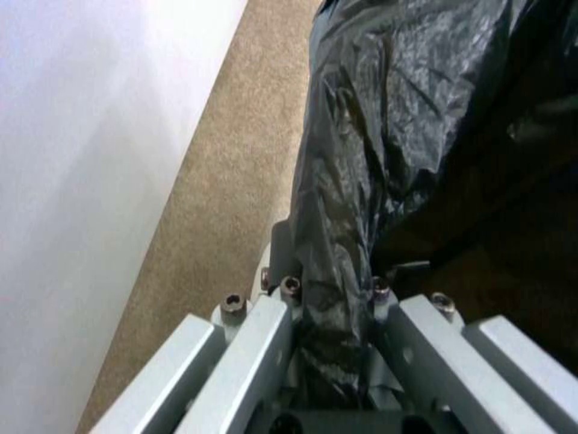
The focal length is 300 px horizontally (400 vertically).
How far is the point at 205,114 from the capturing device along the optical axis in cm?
47.8

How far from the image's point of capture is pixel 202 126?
46.7 centimetres

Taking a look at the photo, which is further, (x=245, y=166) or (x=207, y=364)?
(x=245, y=166)

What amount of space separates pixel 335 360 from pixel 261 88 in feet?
1.64

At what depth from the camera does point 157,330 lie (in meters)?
0.34

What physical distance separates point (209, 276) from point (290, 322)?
306mm

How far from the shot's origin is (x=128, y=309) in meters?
0.34

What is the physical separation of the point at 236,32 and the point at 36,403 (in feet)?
1.73

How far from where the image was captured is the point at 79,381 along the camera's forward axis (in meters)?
0.26

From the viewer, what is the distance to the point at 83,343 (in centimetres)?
25.0

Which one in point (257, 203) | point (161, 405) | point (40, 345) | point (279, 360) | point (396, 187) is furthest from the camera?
point (257, 203)

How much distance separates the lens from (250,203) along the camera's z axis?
1.431ft

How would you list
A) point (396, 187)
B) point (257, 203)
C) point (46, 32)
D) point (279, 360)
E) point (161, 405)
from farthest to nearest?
point (257, 203)
point (46, 32)
point (396, 187)
point (279, 360)
point (161, 405)

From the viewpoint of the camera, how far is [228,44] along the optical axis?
0.53 m

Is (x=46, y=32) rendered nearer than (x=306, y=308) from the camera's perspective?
No

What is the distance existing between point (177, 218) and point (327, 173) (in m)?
0.34

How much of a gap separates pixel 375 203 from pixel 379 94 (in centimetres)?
2.9

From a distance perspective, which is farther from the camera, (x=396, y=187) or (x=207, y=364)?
(x=396, y=187)

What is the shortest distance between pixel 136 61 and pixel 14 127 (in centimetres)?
11.6

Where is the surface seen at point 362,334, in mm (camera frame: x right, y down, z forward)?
(22, 27, 88)

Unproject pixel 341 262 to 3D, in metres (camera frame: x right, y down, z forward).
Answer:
(0.016, 0.011, 0.092)

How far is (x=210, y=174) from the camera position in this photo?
43.7cm

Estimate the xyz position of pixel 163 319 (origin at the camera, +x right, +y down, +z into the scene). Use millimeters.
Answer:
(-147, 91, 343)
